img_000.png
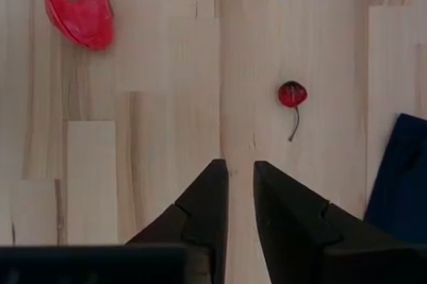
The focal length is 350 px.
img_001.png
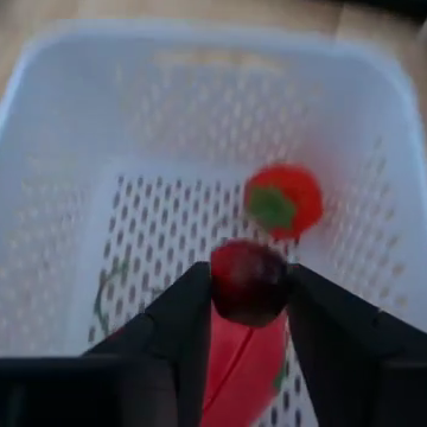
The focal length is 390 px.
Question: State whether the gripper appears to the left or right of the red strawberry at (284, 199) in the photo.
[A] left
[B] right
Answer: A

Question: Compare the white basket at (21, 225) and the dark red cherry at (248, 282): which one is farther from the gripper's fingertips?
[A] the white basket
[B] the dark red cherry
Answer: A

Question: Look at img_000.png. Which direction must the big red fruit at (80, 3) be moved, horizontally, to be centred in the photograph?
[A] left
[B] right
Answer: B

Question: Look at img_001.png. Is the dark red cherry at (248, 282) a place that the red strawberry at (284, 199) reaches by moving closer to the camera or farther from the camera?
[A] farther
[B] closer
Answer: B

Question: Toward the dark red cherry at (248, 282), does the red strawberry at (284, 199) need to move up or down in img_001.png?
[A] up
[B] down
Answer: B

